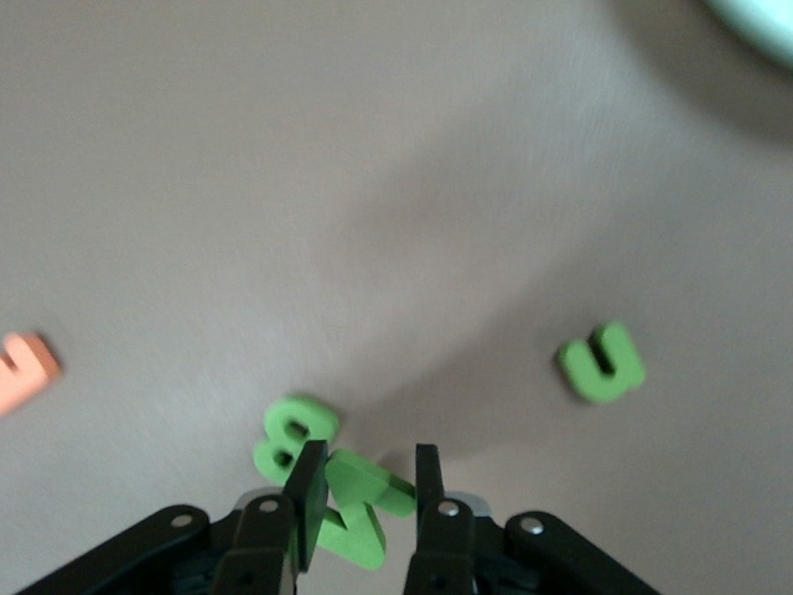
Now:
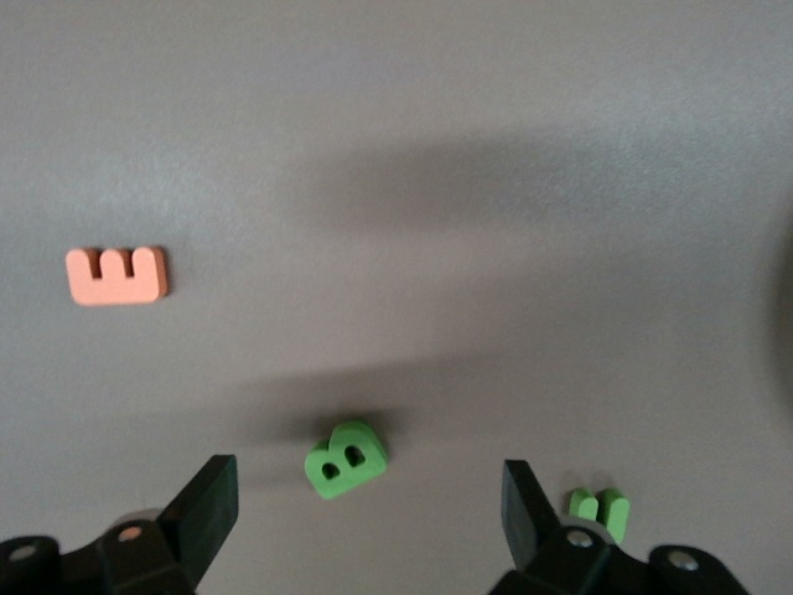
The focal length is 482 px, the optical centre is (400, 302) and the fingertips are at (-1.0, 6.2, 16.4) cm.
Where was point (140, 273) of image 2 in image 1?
[20, 361]
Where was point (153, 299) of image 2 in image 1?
[46, 382]
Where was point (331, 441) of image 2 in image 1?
[267, 424]
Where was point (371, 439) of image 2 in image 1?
[312, 407]
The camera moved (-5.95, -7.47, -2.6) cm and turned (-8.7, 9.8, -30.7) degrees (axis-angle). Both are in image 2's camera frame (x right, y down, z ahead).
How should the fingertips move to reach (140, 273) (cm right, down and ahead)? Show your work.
Same point in image 1: (20, 361)
Lens distortion: small
With the camera's turn undone = (20, 361) rotated by (8.7, -9.8, 30.7) degrees = (-96, 27)
Parallax in y = 27 - 273 = -246 px
Pixels from centre = 27 - 302 = -275 px
Depth = (focal length * move down - pixels from centre * move ahead) / parallax = (482 * (-7.47) - (-275) * (-2.6)) / (-246) = (-3600.54 - 715) / (-246) = -4315.54 / (-246) = 17.5 cm
Right of the camera = (x - centre x) * depth / focal length = (140 - 400) * 17.5 / 482 = -9.4 cm
Down from the camera = (y - centre y) * depth / focal length = (273 - 302) * 17.5 / 482 = -1.1 cm
From the fingertips = (right, down, depth) - fingertips = (-9.4, -1.1, 17.5) - (-1.0, 6.2, 16.4) = (-8.4, -7.3, 1.1) cm
Would the fingertips close on that exact spot? no
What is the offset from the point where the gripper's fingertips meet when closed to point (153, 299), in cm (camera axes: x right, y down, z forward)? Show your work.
Same point in image 1: (46, 382)
Lens distortion: small
With the camera's turn undone = (46, 382) rotated by (8.7, -9.8, 30.7) degrees = (-74, 68)
Parallax in y = 68 - 299 = -231 px
Pixels from centre = 68 - 302 = -234 px
Depth = (focal length * move down - pixels from centre * move ahead) / parallax = (482 * (-7.47) - (-234) * (-2.6)) / (-231) = (-3600.54 - 608.4) / (-231) = -4208.94 / (-231) = 18.2 cm
Right of the camera = (x - centre x) * depth / focal length = (153 - 400) * 18.2 / 482 = -9.3 cm
Down from the camera = (y - centre y) * depth / focal length = (299 - 302) * 18.2 / 482 = -0.1 cm
From the fingertips = (right, down, depth) - fingertips = (-9.3, -0.1, 18.2) - (-1.0, 6.2, 16.4) = (-8.3, -6.3, 1.8) cm
Would the fingertips close on that exact spot? no
